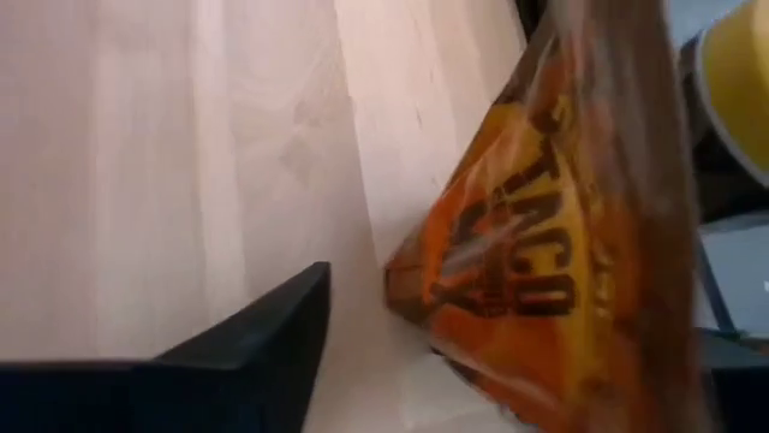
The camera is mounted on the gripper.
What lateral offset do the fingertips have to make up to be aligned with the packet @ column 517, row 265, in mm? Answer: right by 15 millimeters
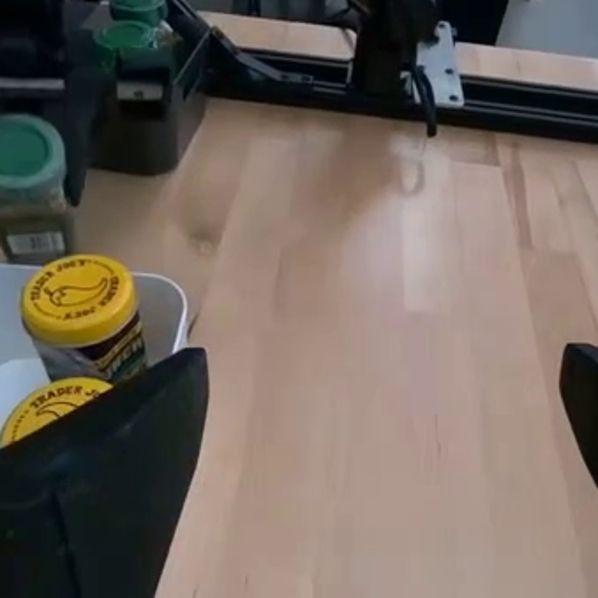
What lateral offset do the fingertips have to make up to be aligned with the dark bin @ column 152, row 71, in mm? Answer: left by 129 millimeters
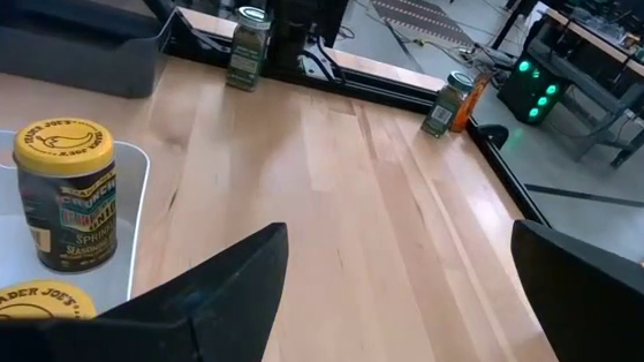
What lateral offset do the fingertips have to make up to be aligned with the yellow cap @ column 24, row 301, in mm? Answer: left by 152 millimeters
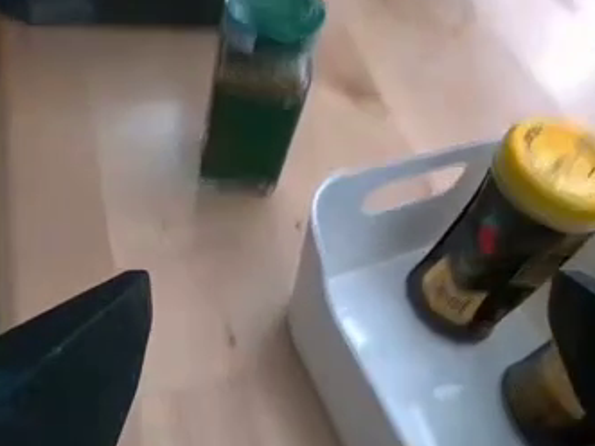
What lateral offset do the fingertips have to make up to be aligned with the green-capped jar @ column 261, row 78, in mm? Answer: left by 26 millimeters
